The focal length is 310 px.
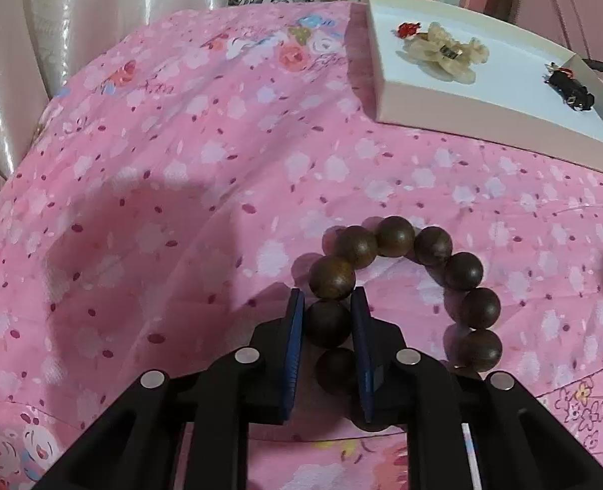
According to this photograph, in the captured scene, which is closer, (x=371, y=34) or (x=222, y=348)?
(x=222, y=348)

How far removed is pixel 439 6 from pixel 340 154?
0.297 meters

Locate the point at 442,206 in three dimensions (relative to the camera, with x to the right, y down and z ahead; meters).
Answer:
(0.079, -0.021, 0.160)

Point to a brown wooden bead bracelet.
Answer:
(426, 248)

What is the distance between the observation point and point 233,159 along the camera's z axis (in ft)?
0.559

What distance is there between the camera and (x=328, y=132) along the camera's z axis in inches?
6.71

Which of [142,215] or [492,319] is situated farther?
[142,215]

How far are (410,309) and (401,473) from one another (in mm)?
75

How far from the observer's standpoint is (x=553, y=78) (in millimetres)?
239

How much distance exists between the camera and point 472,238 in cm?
15.0

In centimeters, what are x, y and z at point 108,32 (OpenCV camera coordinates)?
(-26.3, -26.9, 27.7)

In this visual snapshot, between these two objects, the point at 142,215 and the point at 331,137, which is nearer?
the point at 142,215

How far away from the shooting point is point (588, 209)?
6.24 inches

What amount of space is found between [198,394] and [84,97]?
28.5 cm

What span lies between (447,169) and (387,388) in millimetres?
151

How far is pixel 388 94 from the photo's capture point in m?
0.171

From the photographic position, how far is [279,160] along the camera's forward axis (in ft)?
0.487

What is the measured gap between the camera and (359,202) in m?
0.160
